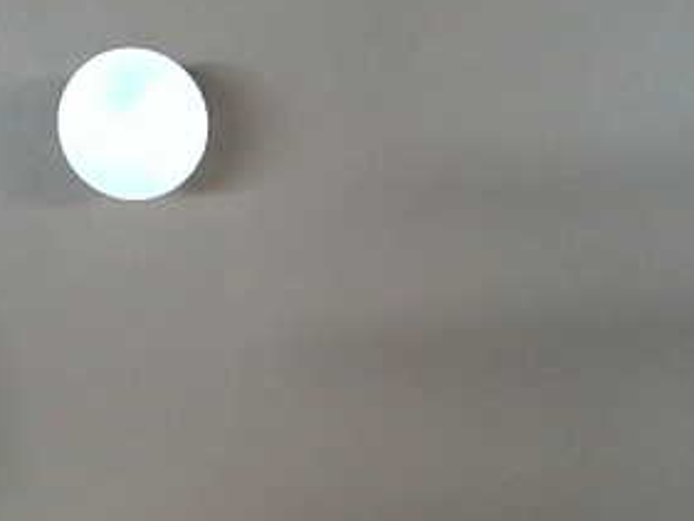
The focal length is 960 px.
distance camera to the point at 198,23 = 564 mm.
the point at 169,3 z-depth = 561 mm.
camera-to-point at 146,38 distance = 562 mm.
camera depth of the point at 169,23 = 562 mm.
the point at 198,23 → the point at 416,58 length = 130 mm.
